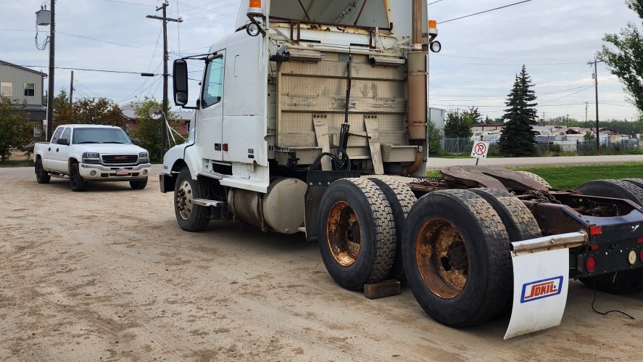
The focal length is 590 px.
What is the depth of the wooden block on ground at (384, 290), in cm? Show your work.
Edge pixels: (363, 293), (401, 285)
True size ≈ 36.8 cm
Size in the image = √((401 - 363)² + (293 - 285)²) = 39 px
Distance = focal length × true size / size in the image = 590 × 36.8 / 39 = 556.7 cm
